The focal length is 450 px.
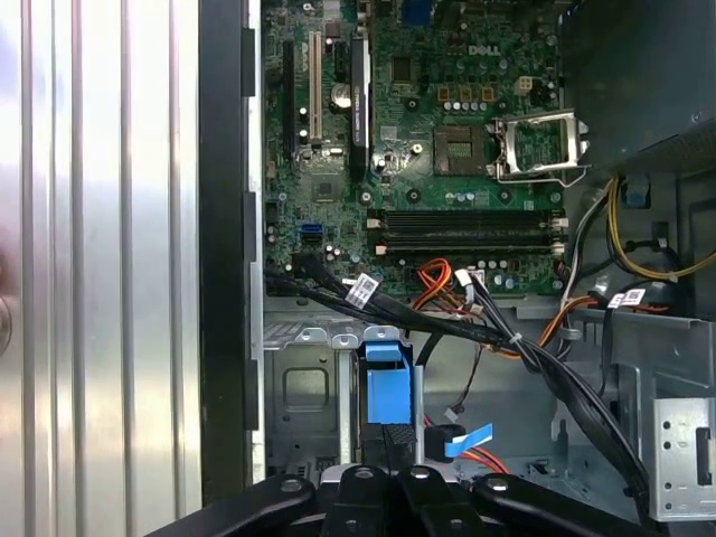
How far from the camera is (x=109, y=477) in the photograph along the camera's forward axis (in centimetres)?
36.1

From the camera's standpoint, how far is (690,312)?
0.360 metres

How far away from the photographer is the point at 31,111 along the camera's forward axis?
1.183 feet

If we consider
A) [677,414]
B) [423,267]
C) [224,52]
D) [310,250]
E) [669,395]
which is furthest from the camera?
[310,250]

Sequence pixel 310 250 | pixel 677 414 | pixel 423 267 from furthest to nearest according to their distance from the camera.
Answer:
pixel 310 250 > pixel 423 267 > pixel 677 414

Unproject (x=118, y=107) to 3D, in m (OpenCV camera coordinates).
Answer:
(-0.197, -0.138, 0.366)

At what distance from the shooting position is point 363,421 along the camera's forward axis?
217mm

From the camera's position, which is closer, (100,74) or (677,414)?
(677,414)

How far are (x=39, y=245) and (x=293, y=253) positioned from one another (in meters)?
0.217

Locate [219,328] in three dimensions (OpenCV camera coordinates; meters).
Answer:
(-0.059, 0.024, 0.195)

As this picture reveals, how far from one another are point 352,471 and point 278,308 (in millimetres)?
254

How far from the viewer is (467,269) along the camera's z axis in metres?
0.351

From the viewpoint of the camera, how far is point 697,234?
1.190 feet

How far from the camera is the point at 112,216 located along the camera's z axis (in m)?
0.365

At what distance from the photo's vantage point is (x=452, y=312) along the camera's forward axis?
30.7cm

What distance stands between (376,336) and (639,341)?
180 mm

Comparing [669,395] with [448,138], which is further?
[448,138]

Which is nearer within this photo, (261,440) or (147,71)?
(261,440)

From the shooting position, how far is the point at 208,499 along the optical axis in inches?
7.60

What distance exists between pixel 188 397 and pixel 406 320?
0.660 ft

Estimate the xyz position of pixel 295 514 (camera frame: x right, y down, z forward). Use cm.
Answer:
(-1.4, 5.5, 10.2)

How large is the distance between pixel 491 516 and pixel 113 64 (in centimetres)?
42.0

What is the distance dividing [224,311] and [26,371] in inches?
10.81
